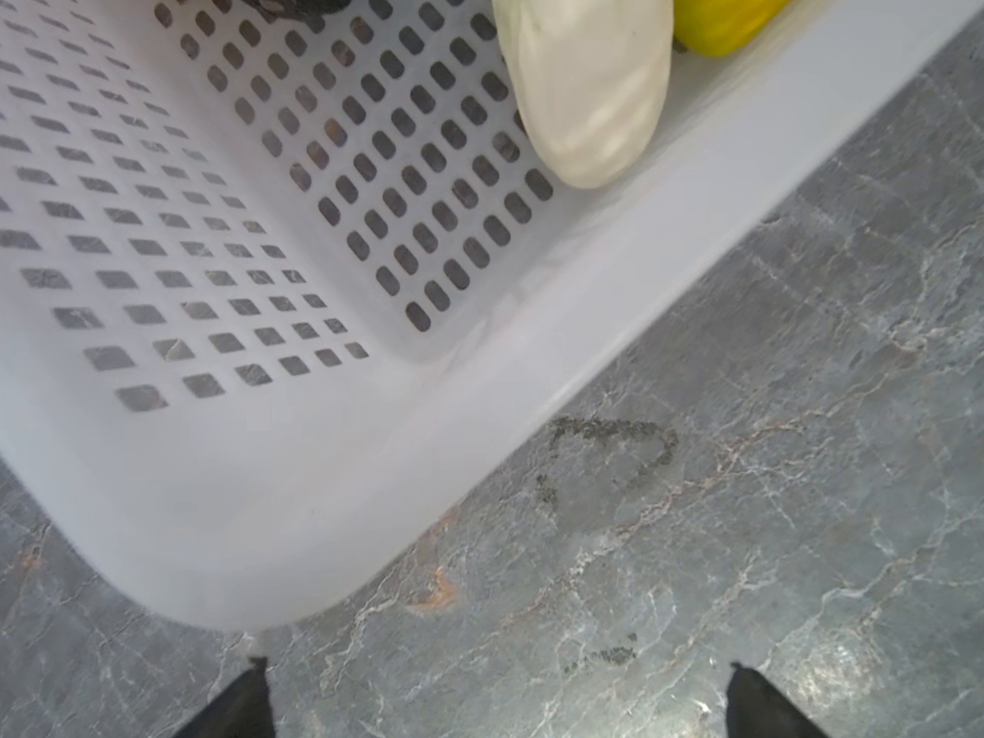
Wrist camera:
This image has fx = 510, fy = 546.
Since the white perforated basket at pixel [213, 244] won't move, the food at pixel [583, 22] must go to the left in the image to meet it.
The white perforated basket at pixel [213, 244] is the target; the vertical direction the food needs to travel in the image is down.
